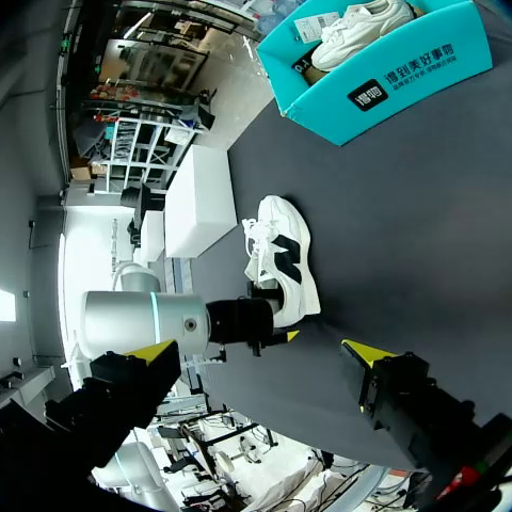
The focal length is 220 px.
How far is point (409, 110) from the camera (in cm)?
25.6
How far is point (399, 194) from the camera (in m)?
0.302
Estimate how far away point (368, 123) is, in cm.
31.2
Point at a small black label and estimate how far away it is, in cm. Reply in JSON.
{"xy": [368, 95], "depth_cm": 24.5}
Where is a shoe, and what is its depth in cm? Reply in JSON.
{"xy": [278, 239], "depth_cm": 45.0}
